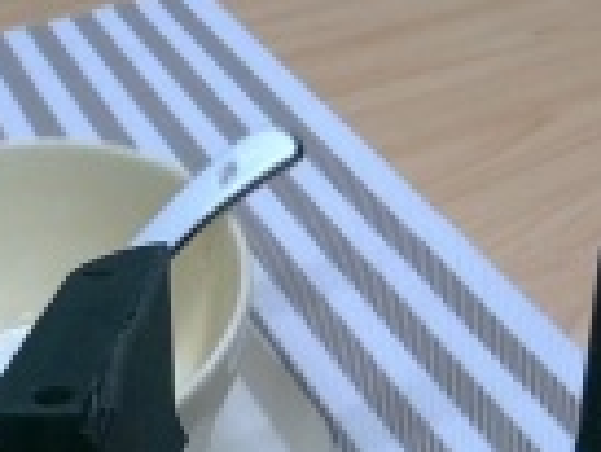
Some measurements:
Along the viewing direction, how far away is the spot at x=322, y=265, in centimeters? 33.4
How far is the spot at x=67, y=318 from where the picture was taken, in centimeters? 9.0
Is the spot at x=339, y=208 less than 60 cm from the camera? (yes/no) Yes.
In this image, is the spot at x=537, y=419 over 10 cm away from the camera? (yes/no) Yes.
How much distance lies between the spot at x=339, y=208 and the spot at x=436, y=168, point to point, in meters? 0.046
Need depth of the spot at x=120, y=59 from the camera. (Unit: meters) 0.451
